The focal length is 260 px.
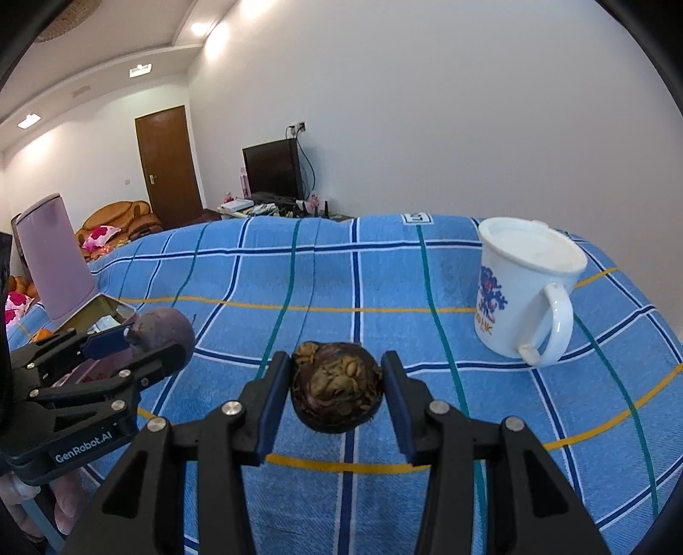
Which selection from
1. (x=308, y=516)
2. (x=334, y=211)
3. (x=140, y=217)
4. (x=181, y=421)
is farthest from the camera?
(x=140, y=217)

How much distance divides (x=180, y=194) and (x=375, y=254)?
451.7 cm

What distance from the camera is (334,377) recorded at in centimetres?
10.1

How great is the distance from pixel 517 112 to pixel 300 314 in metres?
1.107

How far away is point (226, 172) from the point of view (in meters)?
2.768

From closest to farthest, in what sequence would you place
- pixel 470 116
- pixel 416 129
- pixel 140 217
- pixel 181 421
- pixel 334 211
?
pixel 181 421, pixel 470 116, pixel 416 129, pixel 334 211, pixel 140 217

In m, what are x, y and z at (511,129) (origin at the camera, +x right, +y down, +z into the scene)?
(0.702, -0.643, 0.706)

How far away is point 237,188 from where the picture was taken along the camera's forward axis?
2.725 m

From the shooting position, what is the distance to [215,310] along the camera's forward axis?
0.893 feet

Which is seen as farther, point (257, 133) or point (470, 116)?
point (257, 133)

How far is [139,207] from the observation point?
2.862 metres

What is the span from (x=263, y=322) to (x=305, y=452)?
0.464 ft

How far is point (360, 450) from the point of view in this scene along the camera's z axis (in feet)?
0.457

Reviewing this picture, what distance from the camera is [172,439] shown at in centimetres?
6.2

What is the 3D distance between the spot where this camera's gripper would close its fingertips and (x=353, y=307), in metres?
0.140

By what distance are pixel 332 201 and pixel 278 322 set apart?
1.566m

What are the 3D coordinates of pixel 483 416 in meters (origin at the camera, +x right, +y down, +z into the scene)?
(0.100, 0.082, 0.140)

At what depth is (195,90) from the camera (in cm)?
262.5

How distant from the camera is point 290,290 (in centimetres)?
29.6

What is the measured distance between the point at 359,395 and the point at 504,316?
0.142m

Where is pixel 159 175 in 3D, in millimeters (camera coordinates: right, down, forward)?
(-2809, -1881, 3218)

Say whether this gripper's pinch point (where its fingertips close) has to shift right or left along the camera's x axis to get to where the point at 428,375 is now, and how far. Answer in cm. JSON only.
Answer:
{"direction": "right", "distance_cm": 6.9}

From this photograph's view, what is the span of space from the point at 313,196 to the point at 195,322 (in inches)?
62.13

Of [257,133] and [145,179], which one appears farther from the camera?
[145,179]

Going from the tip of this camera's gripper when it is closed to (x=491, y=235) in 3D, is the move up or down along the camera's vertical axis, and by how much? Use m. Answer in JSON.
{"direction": "up", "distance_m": 0.080}

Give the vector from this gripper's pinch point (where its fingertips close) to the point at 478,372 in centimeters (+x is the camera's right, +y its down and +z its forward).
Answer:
(11.0, 2.5, 4.3)
